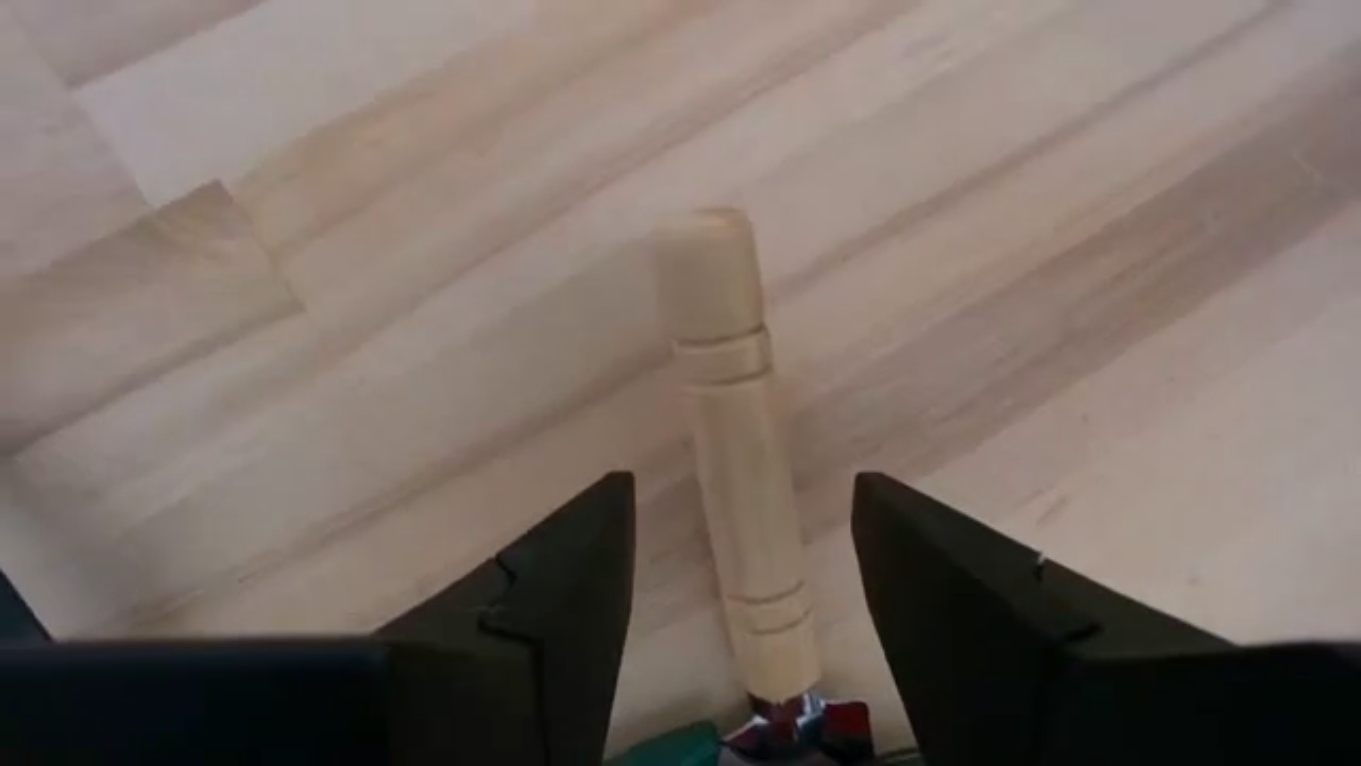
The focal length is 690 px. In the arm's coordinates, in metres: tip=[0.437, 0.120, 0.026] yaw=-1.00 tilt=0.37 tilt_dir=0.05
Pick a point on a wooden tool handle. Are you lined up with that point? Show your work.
Wooden tool handle: pixel (734, 458)
Spot straight below the gripper: (728, 494)
Error right in the picture ≈ 0.001 m
Error up in the picture ≈ 0.007 m
Picture right, in the arm's axes = (cos(yaw), sin(yaw)) = (cos(-1.00), sin(-1.00)) = (0.540, -0.841)
Picture up, in the arm's axes = (-sin(yaw), cos(yaw)) = (0.841, 0.540)
Move = error right · picture right + error up · picture up = 0.001 · (0.540, -0.841) + 0.007 · (0.841, 0.540) = (0.006, 0.003) m
Goal = tip + move = (0.437, 0.120) + (0.006, 0.003) = (0.443, 0.123) m
Distance to move = √(0.006² + 0.003²) = 0.007 m
Lined up (within 0.02 m)? 0.007 < 0.02, so yes
